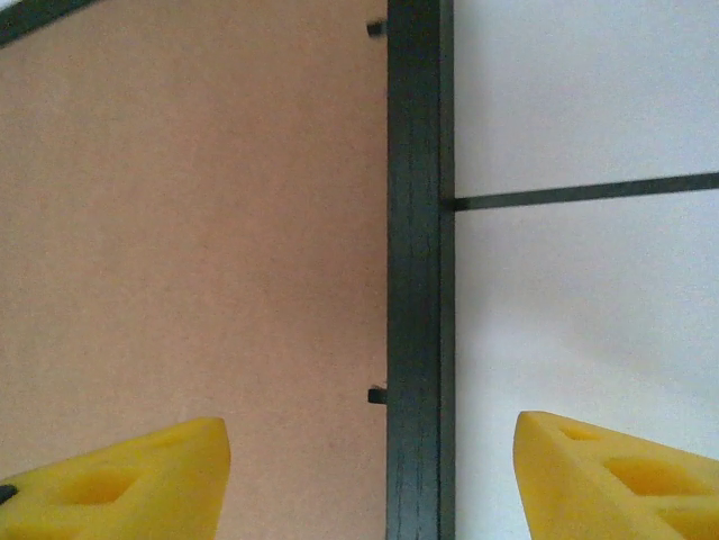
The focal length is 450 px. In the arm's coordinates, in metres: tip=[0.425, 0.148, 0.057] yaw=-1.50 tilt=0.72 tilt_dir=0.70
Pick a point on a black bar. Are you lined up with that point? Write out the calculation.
Black bar: pixel (420, 123)
Spot straight below the gripper: (427, 407)
Offset right in the image ≈ 0.002 m
Offset up in the image ≈ 0.081 m
Image right, in the arm's axes = (cos(yaw), sin(yaw)) = (cos(-1.50), sin(-1.50)) = (0.071, -0.997)
Image up, in the arm's axes = (-sin(yaw), cos(yaw)) = (0.997, 0.071)
Move = offset right × image right + offset up × image up = 0.002 × (0.071, -0.997) + 0.081 × (0.997, 0.071) = (0.081, 0.004) m
Goal = tip + move = (0.425, 0.148) + (0.081, 0.004) = (0.506, 0.152) m
Length of the move = √(0.081² + 0.004²) = 0.081 m
Lined up (within 0.02 m)? 0.081 ≥ 0.02, so no
